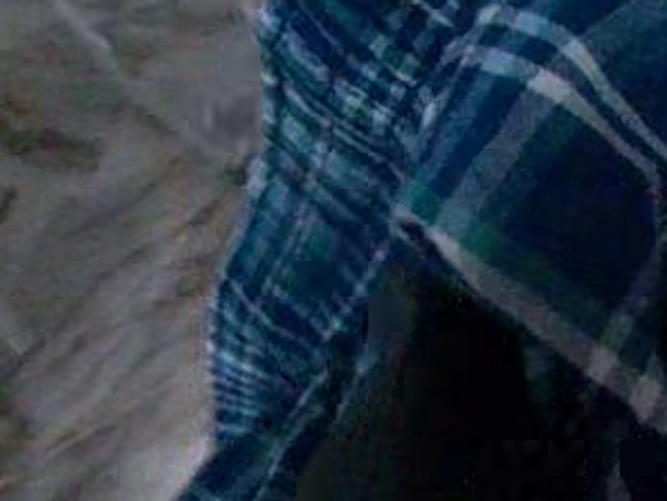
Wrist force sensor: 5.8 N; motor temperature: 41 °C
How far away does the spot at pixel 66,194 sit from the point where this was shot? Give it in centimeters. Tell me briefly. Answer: Roughly 116.1 cm.
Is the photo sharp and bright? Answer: No, it is dim, blurry and blocky.
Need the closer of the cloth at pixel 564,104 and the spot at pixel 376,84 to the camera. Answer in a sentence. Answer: The closer one is the cloth at pixel 564,104.
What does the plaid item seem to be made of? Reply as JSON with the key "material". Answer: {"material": "fabric"}
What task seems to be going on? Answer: It may be handling a piece of plaid cloth, but the task isn't clear from this photo.
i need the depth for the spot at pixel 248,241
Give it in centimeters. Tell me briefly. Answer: Estimated at 14.2 cm.
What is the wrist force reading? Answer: The wrist force sensor reads 5.8 N.
